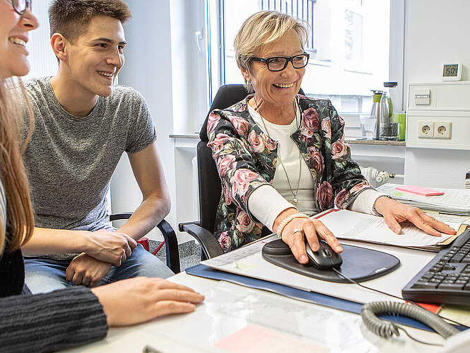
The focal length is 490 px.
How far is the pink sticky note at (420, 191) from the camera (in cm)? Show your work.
Endpoints: (398, 186), (442, 195)
Physical size ≈ 14.4 cm
Size in the image = sqrt((442 - 398)^2 + (195 - 186)^2) = 45 px
Depth = focal length * physical size / size in the image = 490 * 14.4 / 45 = 156.8 cm
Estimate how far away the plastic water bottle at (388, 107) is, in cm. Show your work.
Endpoints: (388, 81), (388, 140)
Physical size ≈ 27.4 cm
Size in the image = 140 - 81 = 59 px
Depth = focal length * physical size / size in the image = 490 * 27.4 / 59 = 227.6 cm
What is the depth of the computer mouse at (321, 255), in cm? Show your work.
Endpoints: (307, 256), (341, 256)
Physical size ≈ 6.1 cm
Size in the image = 341 - 307 = 34 px
Depth = focal length * physical size / size in the image = 490 * 6.1 / 34 = 87.9 cm
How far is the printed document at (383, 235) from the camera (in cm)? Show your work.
Endpoints: (316, 218), (455, 237)
Physical size ≈ 33.7 cm
Size in the image = sqrt((455 - 316)^2 + (237 - 218)^2) = 140 px
Depth = focal length * physical size / size in the image = 490 * 33.7 / 140 = 118.0 cm
